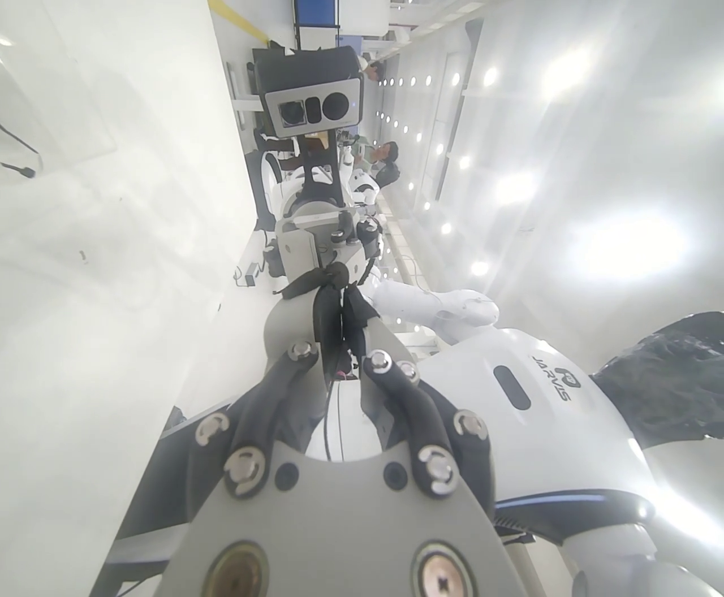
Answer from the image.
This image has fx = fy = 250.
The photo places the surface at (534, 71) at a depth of 378 cm.
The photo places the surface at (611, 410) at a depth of 36 cm.
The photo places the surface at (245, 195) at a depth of 63 cm.
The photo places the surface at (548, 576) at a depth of 270 cm.
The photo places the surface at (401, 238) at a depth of 643 cm.
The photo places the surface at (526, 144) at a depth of 396 cm.
